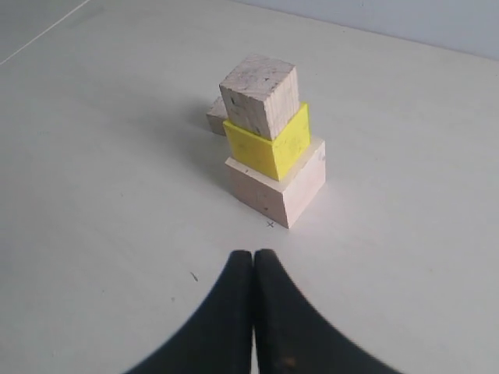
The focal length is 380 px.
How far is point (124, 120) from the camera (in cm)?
61.7
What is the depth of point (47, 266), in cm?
48.3
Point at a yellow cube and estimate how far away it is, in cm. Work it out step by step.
Position in the image: (270, 157)
Edge pixels: (232, 154), (309, 137)
Apparent span = √((309 − 232)² + (154 − 137)²) = 79 px
Actual span ≈ 8.4 cm
Depth = focal length × actual span / apparent span = 380 × 8.4 / 79 = 40.4 cm
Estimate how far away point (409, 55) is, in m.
0.589
